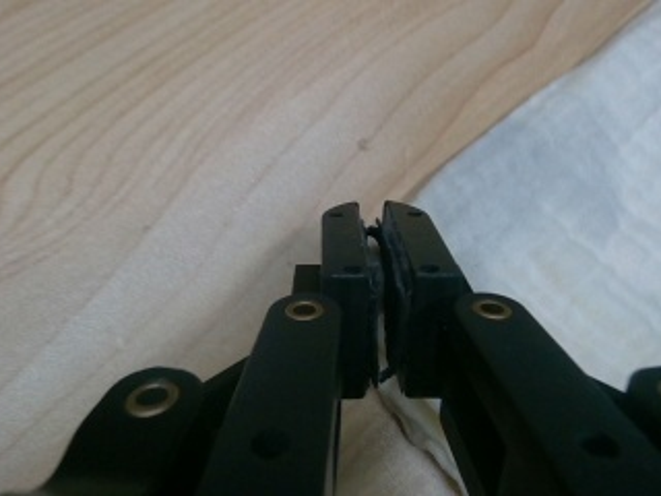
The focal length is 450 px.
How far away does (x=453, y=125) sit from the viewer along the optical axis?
0.436ft

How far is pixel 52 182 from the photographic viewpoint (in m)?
0.12

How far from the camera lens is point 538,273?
11.9cm

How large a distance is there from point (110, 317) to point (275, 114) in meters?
0.07

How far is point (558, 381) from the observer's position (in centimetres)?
5.8

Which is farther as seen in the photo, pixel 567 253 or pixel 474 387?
pixel 567 253

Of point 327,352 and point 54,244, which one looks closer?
point 327,352

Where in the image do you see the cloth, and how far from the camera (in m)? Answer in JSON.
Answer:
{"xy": [624, 207], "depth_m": 0.128}

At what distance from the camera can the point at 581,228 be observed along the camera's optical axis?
0.12m

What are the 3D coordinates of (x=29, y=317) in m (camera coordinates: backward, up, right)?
(-0.104, -0.016, -0.069)

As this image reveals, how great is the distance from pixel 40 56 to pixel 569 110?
0.521ft

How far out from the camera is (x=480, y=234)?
0.12m

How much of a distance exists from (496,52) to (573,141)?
0.04 meters

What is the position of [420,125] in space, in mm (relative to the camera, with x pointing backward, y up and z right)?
(-132, 36, 27)

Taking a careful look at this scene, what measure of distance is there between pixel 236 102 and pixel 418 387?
0.303 feet

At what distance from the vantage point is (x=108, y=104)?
12.5 cm

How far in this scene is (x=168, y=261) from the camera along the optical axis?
11.1 centimetres

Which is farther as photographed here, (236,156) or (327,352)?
(236,156)
